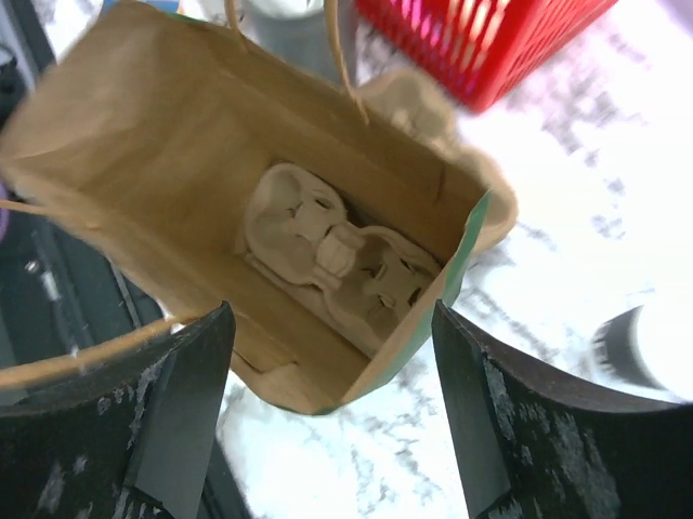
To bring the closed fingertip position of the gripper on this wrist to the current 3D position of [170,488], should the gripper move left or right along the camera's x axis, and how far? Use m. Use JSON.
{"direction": "left", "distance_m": 0.035}

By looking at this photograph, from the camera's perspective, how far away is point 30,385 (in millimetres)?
436

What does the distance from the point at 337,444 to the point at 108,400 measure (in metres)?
0.374

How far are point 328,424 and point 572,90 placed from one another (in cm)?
47.5

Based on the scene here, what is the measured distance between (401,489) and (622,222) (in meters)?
0.364

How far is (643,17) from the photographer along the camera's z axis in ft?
1.736

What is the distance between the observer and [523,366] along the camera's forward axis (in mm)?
91

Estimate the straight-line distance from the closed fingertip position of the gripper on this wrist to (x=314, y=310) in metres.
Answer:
0.262

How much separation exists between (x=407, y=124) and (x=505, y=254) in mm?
180

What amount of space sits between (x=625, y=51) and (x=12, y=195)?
75.9cm

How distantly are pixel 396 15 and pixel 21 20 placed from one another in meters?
0.512

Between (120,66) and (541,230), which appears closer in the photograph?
(120,66)

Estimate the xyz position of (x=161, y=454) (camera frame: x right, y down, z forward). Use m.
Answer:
(-0.041, 0.042, 0.092)

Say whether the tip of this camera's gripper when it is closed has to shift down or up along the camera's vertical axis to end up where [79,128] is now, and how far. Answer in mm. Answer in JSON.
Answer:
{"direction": "up", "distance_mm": 100}

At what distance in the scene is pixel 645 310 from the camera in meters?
0.329

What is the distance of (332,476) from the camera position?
40.6cm

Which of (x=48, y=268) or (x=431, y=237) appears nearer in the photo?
(x=431, y=237)

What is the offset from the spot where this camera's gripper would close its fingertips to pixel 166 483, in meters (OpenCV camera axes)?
(-0.035, 0.030, -0.055)

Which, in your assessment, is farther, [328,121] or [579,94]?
[579,94]

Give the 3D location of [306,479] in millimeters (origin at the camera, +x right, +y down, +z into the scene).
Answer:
(-41, 210, 406)

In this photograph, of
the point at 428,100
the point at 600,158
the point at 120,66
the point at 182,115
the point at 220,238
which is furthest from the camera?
the point at 600,158

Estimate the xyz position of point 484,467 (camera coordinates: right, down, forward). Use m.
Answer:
(0.031, 0.047, 0.096)

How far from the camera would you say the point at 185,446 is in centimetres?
10.6

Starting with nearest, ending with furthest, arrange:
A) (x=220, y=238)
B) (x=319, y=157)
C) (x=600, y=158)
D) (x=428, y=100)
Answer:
(x=319, y=157), (x=220, y=238), (x=428, y=100), (x=600, y=158)

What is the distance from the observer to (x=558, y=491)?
0.214ft

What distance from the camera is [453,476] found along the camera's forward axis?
40.1cm

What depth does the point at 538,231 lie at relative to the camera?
1.510ft
